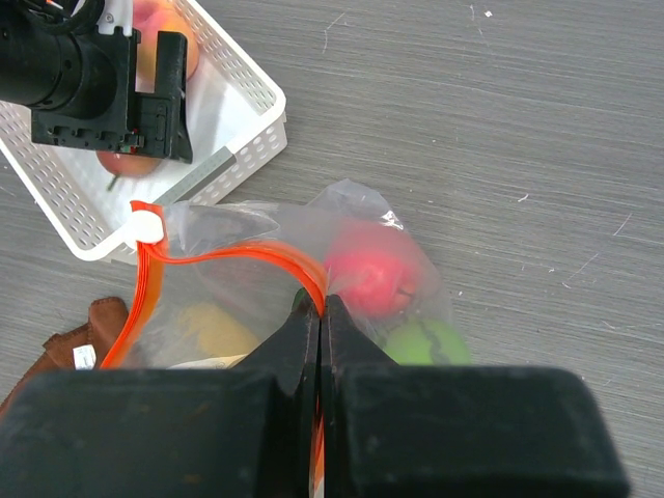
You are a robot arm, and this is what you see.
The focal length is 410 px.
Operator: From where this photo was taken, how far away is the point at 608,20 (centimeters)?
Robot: 42.9 cm.
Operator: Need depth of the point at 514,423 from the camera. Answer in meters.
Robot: 0.032 m.
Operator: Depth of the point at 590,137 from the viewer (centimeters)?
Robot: 40.0 cm.
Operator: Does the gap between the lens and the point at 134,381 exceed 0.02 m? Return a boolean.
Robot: True
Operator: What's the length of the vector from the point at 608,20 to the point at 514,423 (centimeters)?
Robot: 55.4 cm.
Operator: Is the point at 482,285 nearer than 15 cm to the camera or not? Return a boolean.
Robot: False
